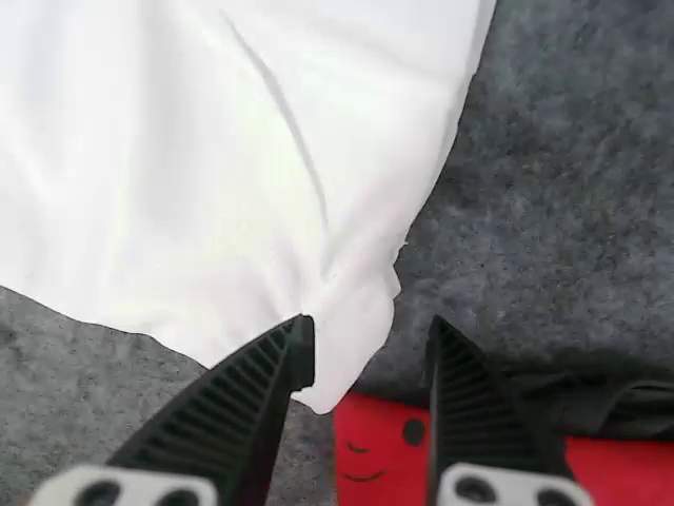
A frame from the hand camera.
the spot at pixel (99, 134) z distance from camera = 157 mm
sensor-to-spot at pixel (47, 350) distance = 200 mm
the spot at pixel (618, 129) depth = 147 mm
the spot at pixel (507, 19) vs the spot at pixel (548, 279) farther = the spot at pixel (548, 279)
real distance the spot at pixel (618, 129) to the spot at pixel (507, 19) = 49 mm
